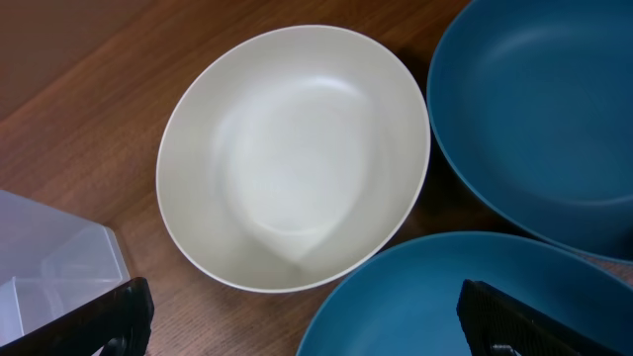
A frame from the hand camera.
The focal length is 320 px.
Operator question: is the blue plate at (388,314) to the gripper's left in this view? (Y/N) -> N
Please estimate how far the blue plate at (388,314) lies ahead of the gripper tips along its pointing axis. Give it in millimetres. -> 79 millimetres forward.
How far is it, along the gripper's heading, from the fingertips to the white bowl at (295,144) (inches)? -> About 7.5 inches, forward only.
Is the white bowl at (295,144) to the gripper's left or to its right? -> The white bowl at (295,144)? left.
